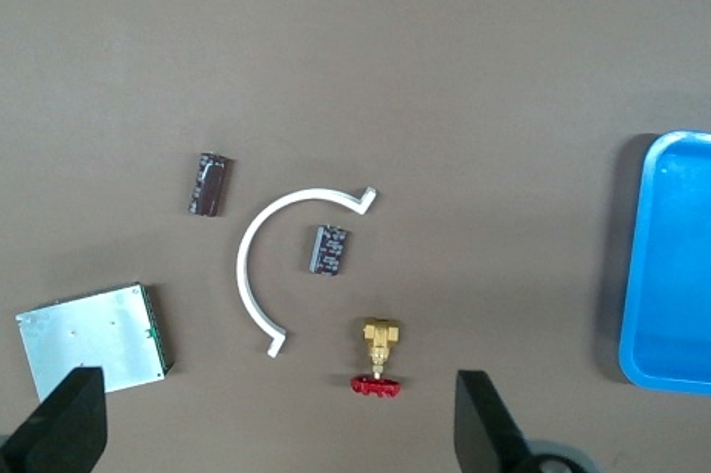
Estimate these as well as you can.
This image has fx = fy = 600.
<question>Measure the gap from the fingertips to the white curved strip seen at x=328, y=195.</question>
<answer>roughly 434 mm</answer>
